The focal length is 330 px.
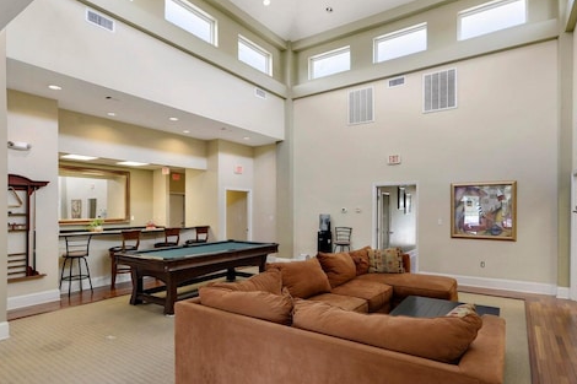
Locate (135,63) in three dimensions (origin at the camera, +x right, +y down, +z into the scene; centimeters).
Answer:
(-241, -203, 567)

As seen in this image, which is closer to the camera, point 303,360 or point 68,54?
point 303,360

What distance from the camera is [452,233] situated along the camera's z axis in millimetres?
6349

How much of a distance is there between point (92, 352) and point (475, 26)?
8138 millimetres

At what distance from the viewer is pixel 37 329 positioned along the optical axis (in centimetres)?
414

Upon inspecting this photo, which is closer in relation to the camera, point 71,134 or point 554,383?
point 554,383

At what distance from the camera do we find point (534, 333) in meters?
3.67

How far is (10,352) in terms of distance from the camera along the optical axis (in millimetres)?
3477

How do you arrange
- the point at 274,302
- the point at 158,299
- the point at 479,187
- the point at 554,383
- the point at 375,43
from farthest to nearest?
the point at 375,43, the point at 479,187, the point at 158,299, the point at 554,383, the point at 274,302

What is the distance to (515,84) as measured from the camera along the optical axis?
234 inches

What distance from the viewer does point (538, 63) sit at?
5736 mm

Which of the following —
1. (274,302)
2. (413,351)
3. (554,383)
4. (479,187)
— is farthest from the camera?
(479,187)

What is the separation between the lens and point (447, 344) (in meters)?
1.45

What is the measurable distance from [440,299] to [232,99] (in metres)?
5.66

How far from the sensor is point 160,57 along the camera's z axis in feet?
19.8

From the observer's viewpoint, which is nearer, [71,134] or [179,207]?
[71,134]

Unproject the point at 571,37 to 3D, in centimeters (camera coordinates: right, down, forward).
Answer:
(464, -252, 534)

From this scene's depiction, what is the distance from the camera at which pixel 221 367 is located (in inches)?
86.0

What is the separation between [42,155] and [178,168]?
3.38 m

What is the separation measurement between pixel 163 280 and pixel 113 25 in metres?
3.91

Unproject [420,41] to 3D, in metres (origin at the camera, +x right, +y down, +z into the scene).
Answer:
(2.86, -3.22, 7.24)

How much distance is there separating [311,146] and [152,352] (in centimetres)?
625

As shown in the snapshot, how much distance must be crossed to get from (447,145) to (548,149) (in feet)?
5.45
